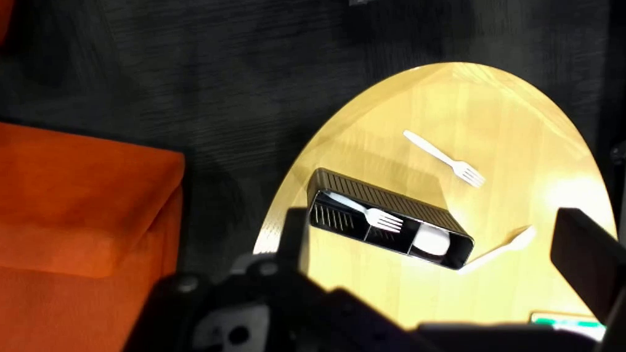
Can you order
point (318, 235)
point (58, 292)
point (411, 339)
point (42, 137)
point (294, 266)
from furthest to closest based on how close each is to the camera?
1. point (42, 137)
2. point (58, 292)
3. point (318, 235)
4. point (294, 266)
5. point (411, 339)

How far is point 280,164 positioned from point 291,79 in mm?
247

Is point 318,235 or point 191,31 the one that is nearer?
point 318,235

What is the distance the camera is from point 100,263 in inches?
28.68

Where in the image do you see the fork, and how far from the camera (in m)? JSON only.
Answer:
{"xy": [383, 219], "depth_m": 0.654}

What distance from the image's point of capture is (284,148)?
4.291 ft

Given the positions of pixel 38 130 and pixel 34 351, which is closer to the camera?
pixel 34 351

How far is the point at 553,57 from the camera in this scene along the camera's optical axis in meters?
1.221

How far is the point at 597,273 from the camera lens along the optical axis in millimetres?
127

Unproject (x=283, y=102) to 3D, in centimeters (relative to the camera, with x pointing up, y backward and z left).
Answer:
(20.4, -126.6, 8.1)

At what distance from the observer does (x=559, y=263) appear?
151mm

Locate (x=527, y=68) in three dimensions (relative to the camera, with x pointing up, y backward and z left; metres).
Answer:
(0.303, -1.231, -0.603)

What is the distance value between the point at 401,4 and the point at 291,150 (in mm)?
498

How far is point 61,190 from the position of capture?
0.823 metres

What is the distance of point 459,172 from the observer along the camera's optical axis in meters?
0.747

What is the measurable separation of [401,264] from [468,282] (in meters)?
0.136

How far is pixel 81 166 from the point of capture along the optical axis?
0.940 metres

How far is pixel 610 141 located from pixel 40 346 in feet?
5.102
